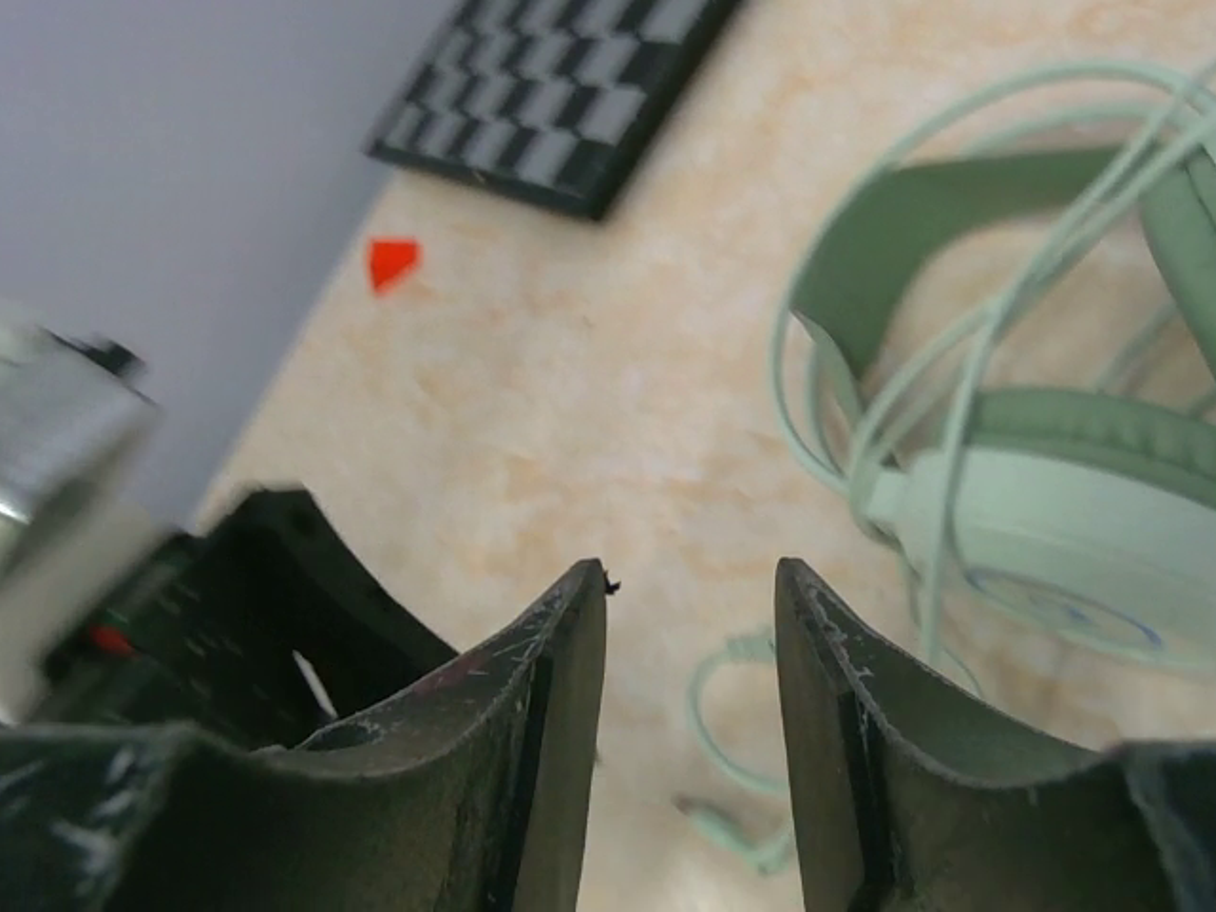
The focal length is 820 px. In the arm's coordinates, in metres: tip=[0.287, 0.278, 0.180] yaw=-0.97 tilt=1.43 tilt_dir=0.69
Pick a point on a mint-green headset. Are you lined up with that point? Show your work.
Mint-green headset: pixel (1129, 523)
Going straight down, the gripper lands at: (967, 739)
Gap right in the picture: about 0.068 m
Gap up in the picture: about 0.020 m
Picture right, in the arm's axes = (cos(yaw), sin(yaw)) = (cos(-0.97), sin(-0.97)) = (0.565, -0.825)
Picture up, in the arm's axes = (-sin(yaw), cos(yaw)) = (0.825, 0.565)
Move = gap right * picture right + gap up * picture up = 0.068 * (0.565, -0.825) + 0.020 * (0.825, 0.565) = (0.055, -0.045) m
New position = tip + move = (0.287, 0.278) + (0.055, -0.045) = (0.342, 0.233) m
Length of the move = sqrt(0.055^2 + (-0.045)^2) = 0.071 m
Lined up (within 0.02 m)? 0.071 >= 0.02, so no
